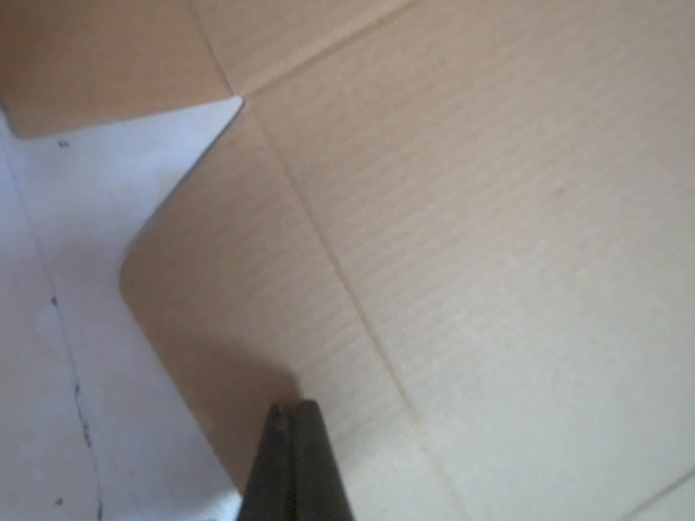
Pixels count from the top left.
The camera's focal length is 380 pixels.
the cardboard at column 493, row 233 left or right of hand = right
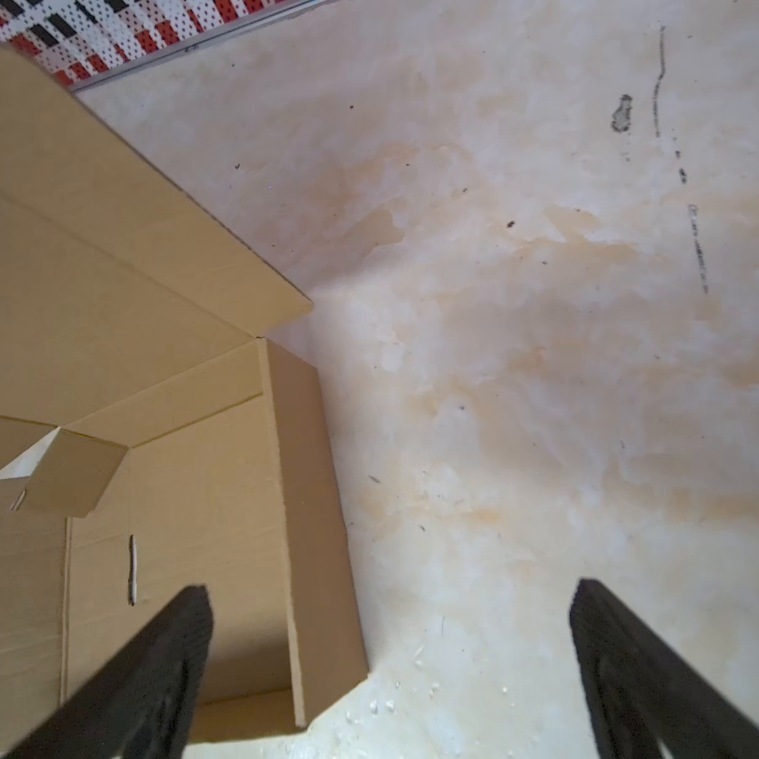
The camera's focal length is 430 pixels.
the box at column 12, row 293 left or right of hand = left
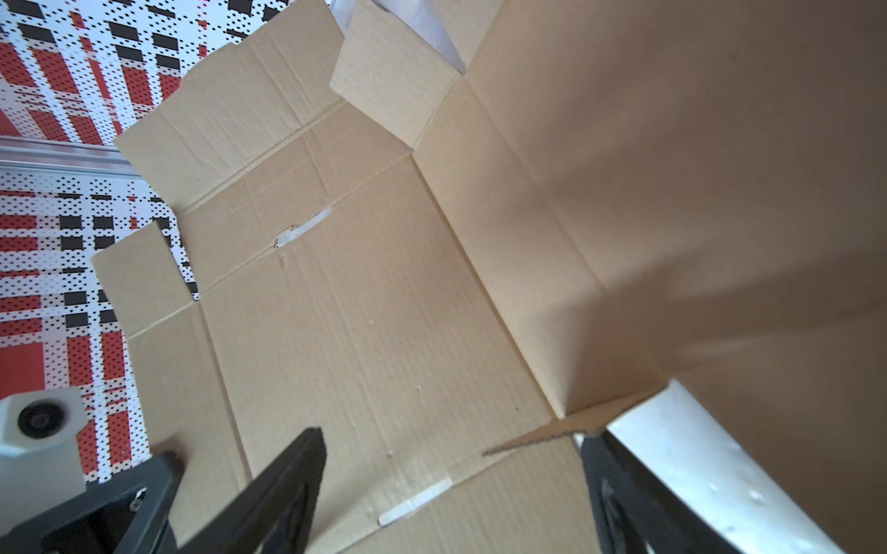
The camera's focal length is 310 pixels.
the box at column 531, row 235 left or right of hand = right
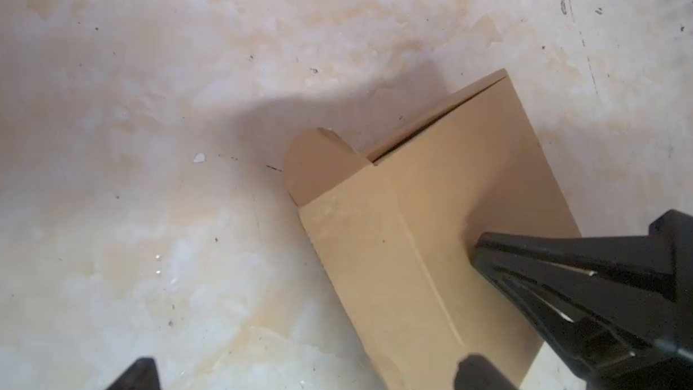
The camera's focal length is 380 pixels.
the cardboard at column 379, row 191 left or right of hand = right
